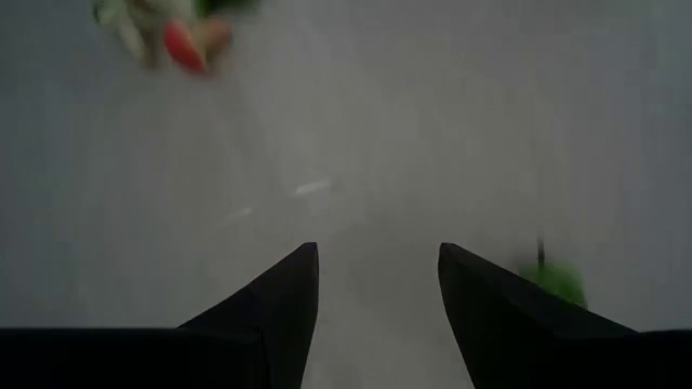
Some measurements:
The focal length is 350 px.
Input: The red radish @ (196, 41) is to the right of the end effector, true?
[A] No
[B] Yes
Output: [A]
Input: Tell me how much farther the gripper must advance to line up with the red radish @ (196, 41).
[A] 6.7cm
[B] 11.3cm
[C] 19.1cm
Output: [B]
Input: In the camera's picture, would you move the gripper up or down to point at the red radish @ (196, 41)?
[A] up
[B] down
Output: [A]
